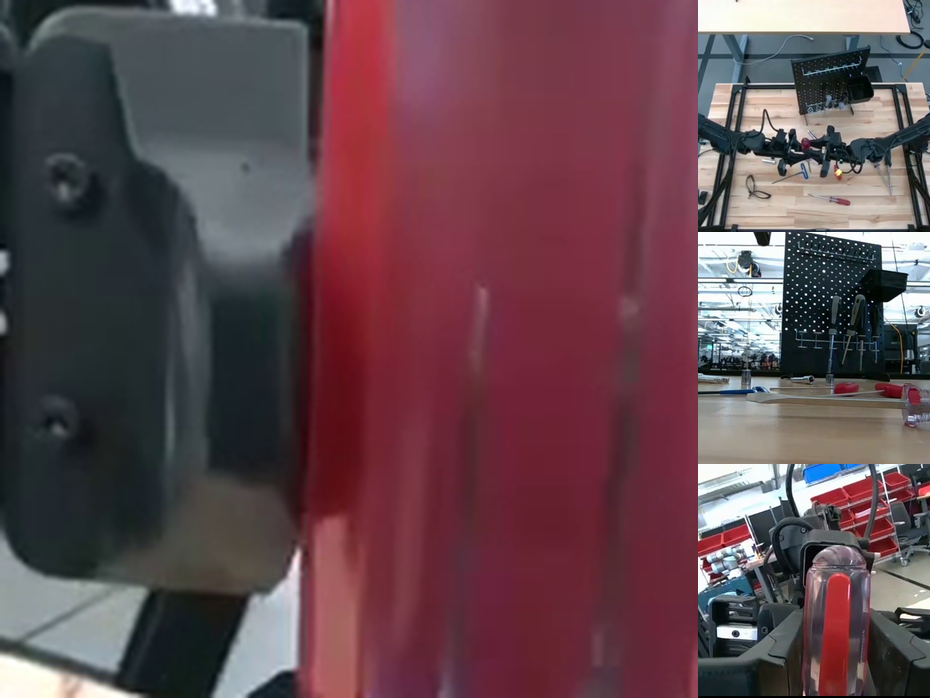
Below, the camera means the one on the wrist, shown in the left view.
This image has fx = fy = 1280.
Question: How far is the spot at (691, 432) from me, looking through this camera? Reply in plain English.
Answer: Around 8.0 centimetres.

Question: From the camera, how far is the spot at (569, 616)? Reply in plain English.
Answer: It's about 8.0 centimetres away.

Question: What is the depth value of the spot at (696, 400)? Reply in plain English.
Answer: Close to 7.9 centimetres.

Question: camera to the spot at (491, 454) distance pls
Reply in plain English.
Answer: It's about 7.9 centimetres away.

Question: By what amount is the spot at (45, 219) deeper than the spot at (475, 171)? Reply in plain English.
Answer: It's 5.5 centimetres deeper.

